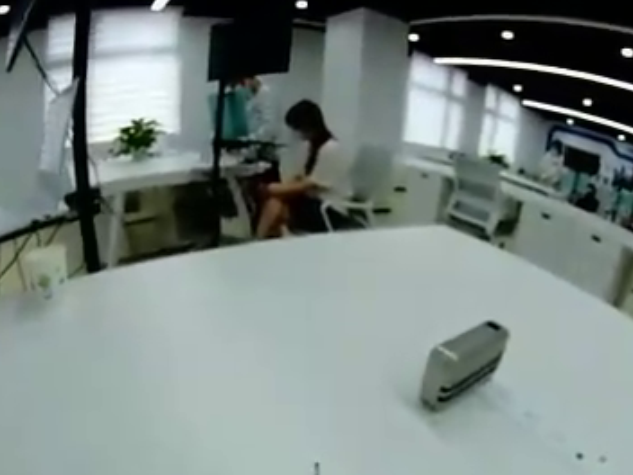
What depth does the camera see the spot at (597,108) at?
4.551 meters

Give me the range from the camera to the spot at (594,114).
4.720 meters

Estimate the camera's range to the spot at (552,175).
4.755 meters

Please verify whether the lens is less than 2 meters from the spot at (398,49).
Nope

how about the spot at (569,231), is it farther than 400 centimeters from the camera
Nope

